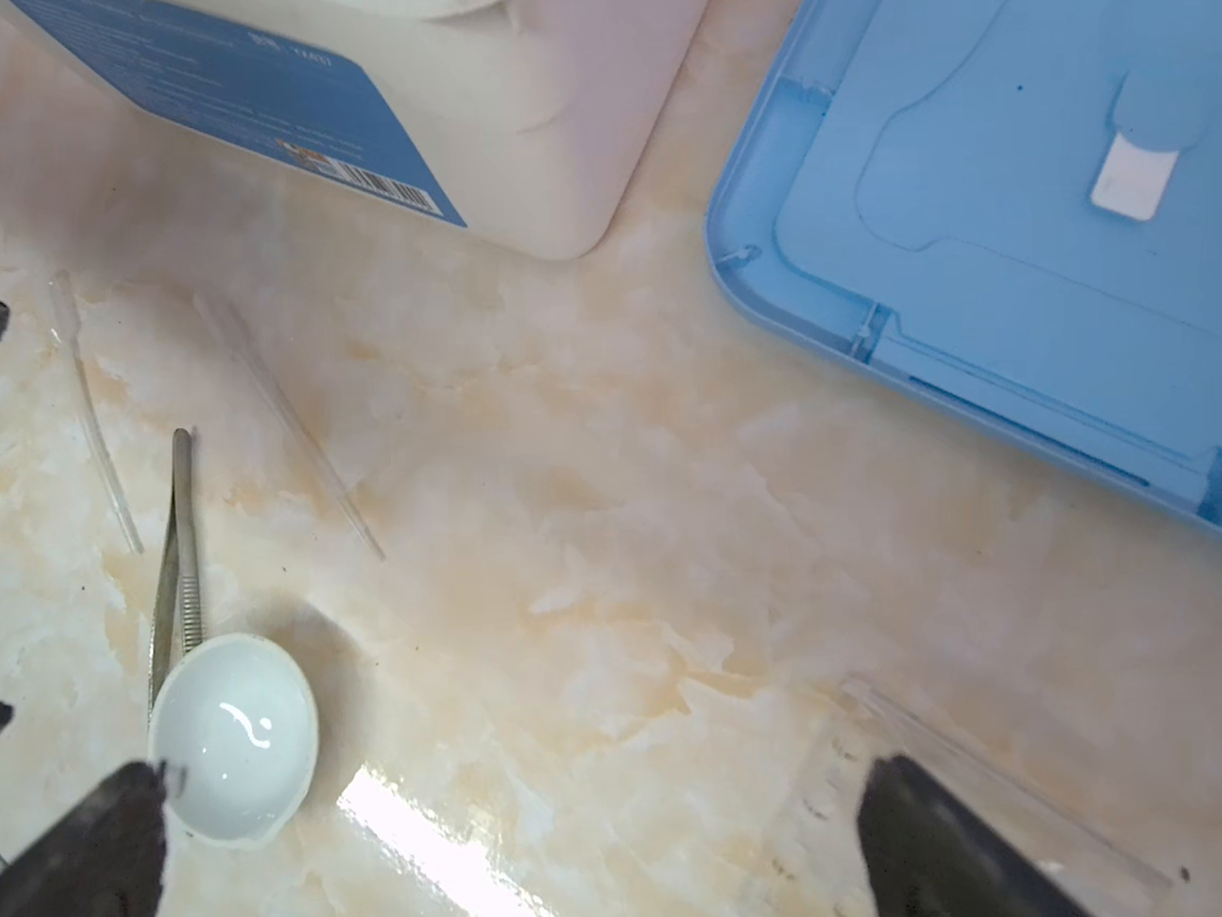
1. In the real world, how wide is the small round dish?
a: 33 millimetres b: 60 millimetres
b
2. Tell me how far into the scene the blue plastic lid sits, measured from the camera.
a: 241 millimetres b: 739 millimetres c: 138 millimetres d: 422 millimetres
a
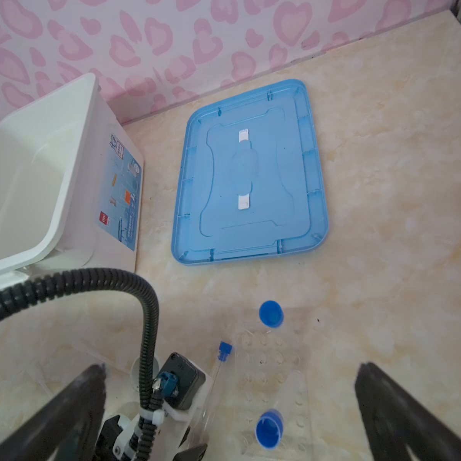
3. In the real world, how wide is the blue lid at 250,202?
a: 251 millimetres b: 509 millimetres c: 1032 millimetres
a
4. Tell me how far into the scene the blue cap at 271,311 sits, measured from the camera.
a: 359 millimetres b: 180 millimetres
b
